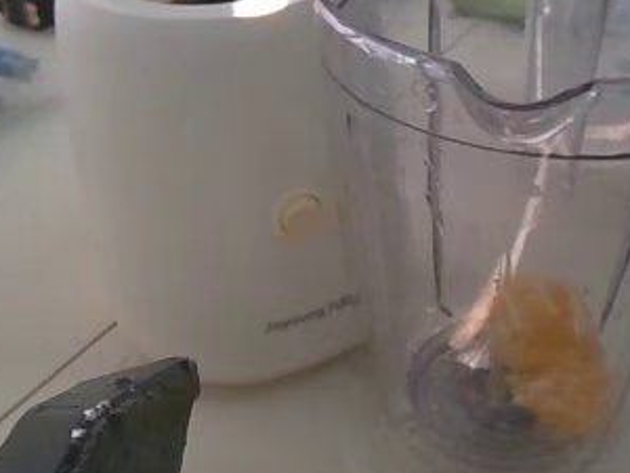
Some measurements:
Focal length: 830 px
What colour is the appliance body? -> White or off-white
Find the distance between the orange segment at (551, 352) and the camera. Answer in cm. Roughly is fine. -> 25 centimeters.
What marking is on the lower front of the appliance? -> There is a line of small dark lettering on it.
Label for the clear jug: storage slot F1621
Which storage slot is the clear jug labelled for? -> Slot F1621
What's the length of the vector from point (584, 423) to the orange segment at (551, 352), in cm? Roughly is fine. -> 5 centimeters.
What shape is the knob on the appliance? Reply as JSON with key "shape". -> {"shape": "round"}
